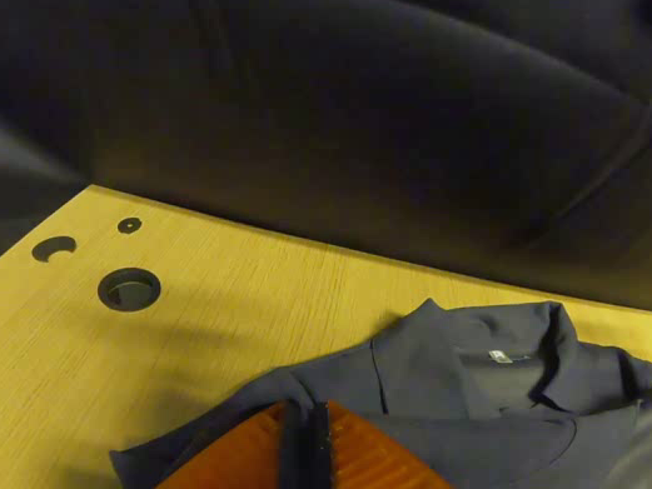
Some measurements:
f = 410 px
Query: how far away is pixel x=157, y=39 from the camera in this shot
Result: approx. 8.5 inches
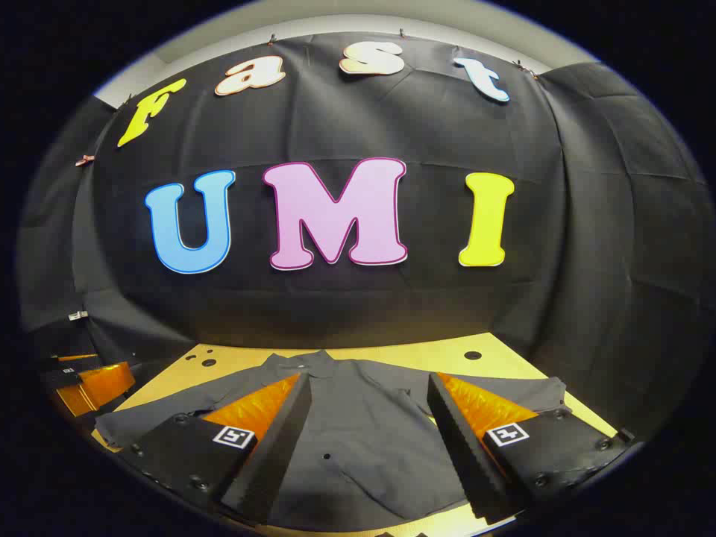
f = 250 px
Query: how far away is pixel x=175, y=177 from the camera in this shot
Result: approx. 18.7 inches
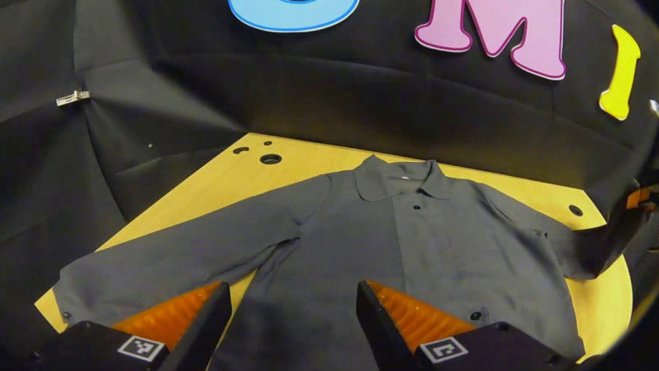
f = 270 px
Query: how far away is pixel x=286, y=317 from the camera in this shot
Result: approx. 10.8 inches
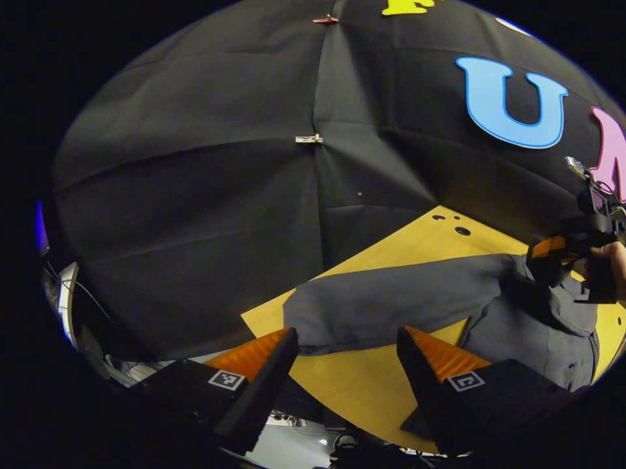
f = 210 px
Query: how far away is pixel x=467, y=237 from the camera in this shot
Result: approx. 19.5 inches
